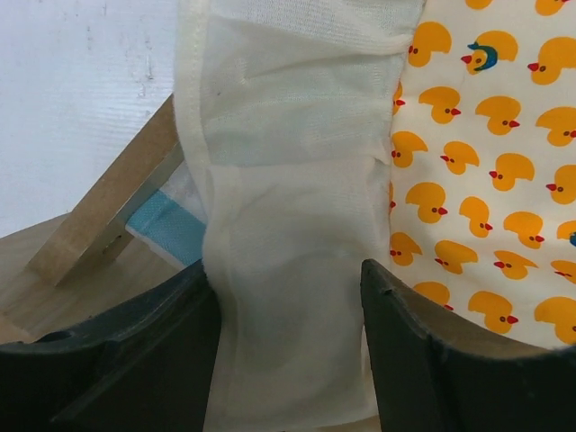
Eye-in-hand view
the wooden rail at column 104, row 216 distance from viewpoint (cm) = 14
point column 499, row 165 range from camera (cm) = 16
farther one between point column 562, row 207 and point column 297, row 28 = point column 562, row 207
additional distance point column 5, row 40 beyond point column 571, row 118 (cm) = 9
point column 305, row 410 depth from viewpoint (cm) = 14
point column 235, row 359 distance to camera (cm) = 13
